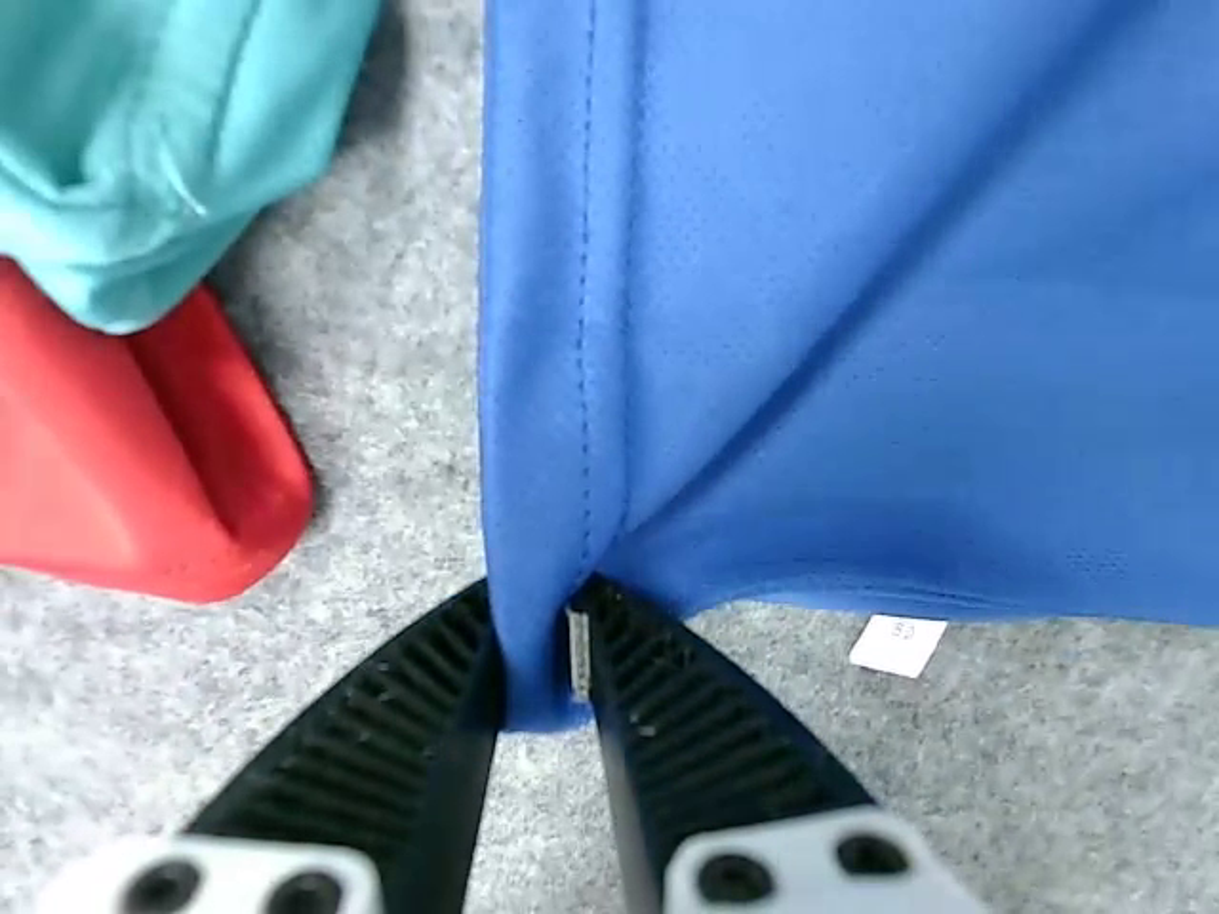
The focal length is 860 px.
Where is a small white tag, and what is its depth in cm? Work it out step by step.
Pixel: (896, 646)
Opposite edges: (855, 642), (935, 650)
Span in pixels = sqrt((935 - 855)**2 + (650 - 642)**2) = 80 px
Real span ~ 1.5 cm
Depth = focal length * real span / span in pixels = 860 * 1.5 / 80 = 16.1 cm
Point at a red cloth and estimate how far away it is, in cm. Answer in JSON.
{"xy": [155, 475], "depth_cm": 12.3}
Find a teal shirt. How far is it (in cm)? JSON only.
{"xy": [159, 119], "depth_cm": 9.8}
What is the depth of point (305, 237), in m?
0.136
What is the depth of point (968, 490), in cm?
14.4
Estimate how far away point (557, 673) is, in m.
0.128
